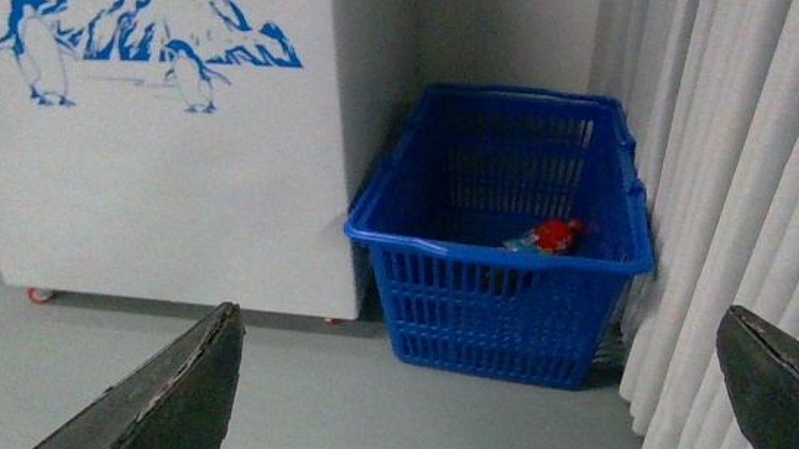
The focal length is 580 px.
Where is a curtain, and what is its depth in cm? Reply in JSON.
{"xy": [779, 130], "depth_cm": 41.6}
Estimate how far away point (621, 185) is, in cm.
75.9
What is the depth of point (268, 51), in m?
0.643
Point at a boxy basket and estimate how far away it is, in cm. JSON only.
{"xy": [501, 304], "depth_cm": 74.5}
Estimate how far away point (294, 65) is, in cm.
64.9
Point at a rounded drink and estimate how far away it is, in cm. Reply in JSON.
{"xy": [553, 234], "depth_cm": 93.0}
